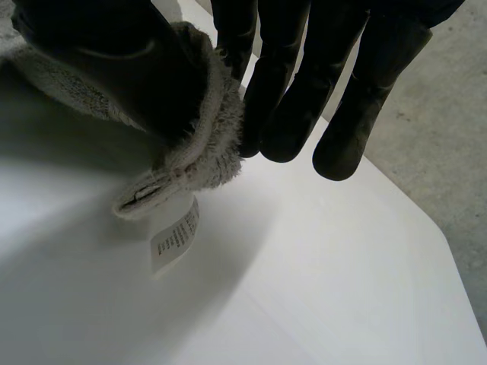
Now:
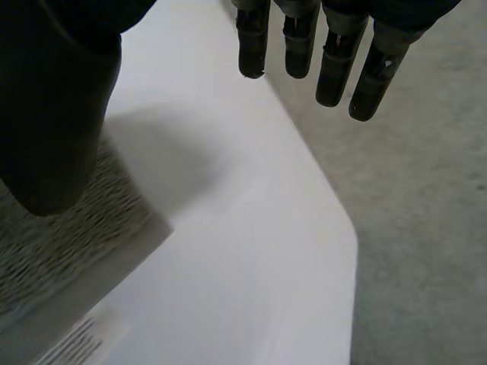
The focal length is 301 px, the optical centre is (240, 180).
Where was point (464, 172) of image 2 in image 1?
out of view
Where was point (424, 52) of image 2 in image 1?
[450, 65]
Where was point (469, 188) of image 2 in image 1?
out of view
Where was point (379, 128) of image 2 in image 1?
[429, 135]
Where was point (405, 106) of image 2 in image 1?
[447, 111]
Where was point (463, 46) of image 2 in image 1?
[482, 51]
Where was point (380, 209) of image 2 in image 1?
[454, 204]
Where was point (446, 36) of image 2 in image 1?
[464, 48]
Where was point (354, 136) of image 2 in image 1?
[409, 147]
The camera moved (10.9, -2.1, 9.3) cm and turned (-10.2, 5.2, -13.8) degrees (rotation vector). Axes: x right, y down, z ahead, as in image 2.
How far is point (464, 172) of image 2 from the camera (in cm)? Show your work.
Same point in image 1: out of view, so can't triangulate
Depth ≈ 49.0 cm
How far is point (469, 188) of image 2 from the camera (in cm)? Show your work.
Same point in image 1: out of view, so can't triangulate
Depth ≈ 49.4 cm
